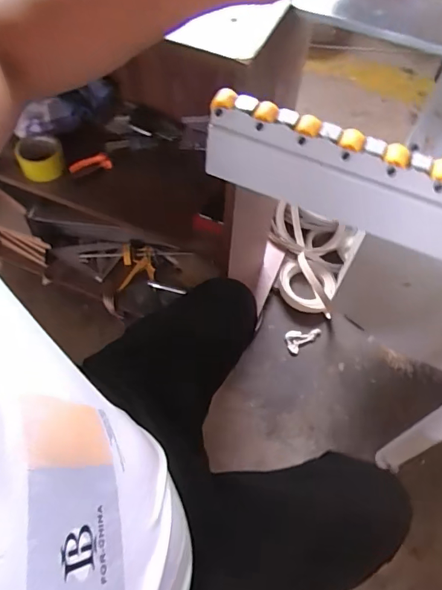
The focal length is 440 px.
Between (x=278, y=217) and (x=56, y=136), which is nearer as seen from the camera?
(x=56, y=136)

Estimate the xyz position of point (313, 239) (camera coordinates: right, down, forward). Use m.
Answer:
(0.303, -0.182, 1.456)

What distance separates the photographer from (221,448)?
1155 millimetres

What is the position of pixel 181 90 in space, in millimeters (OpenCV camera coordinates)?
(-92, -475, 1032)

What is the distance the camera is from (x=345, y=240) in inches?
55.64

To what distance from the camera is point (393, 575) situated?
3.394 ft

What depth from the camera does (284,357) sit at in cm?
126.2

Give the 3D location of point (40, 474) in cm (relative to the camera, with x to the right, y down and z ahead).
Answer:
(-11.0, 10.9, 27.0)

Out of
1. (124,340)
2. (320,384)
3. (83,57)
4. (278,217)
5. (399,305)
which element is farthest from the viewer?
(278,217)

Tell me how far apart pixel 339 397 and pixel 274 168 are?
2.817 feet

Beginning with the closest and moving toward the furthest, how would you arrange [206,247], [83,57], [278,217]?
[83,57], [206,247], [278,217]

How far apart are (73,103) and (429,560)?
1.30 meters

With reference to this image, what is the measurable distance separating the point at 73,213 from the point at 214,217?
1.630ft

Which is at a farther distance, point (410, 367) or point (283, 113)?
point (410, 367)

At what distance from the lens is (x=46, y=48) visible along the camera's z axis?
1.320 ft

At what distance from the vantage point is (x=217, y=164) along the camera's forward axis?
0.54 metres

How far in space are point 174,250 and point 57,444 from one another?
40.23 inches

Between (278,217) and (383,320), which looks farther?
(278,217)

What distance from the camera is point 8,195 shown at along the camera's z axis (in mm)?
1128

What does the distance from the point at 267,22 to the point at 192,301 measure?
426 millimetres

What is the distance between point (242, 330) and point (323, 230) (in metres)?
0.76

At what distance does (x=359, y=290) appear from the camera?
1035mm

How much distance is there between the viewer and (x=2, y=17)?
37.5cm
